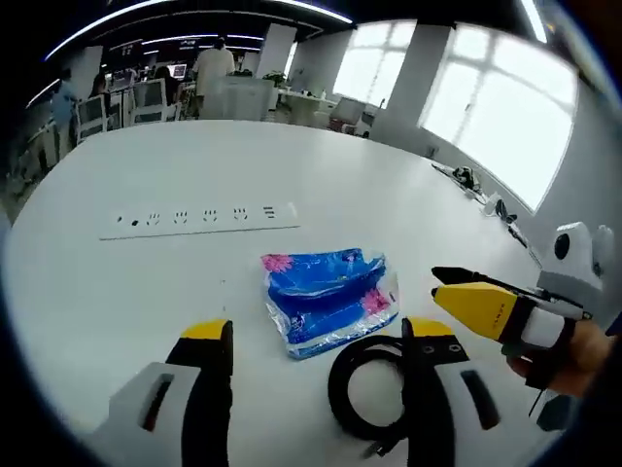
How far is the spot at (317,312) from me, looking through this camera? 18.4 cm
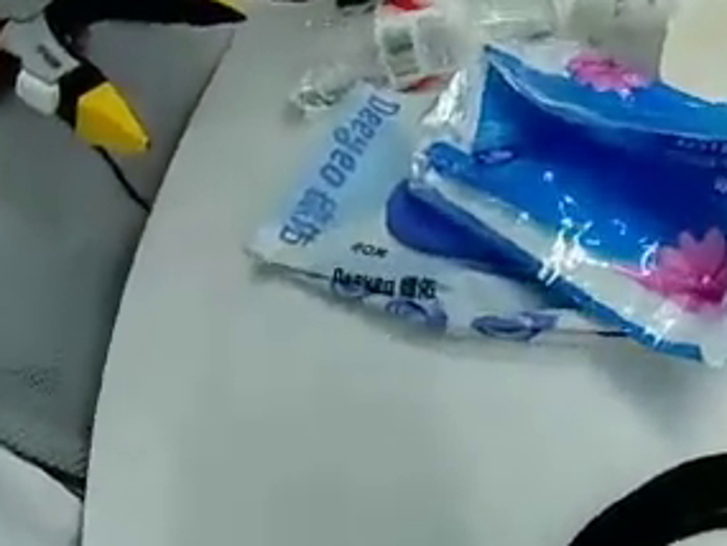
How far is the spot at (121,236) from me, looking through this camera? 34.7 cm
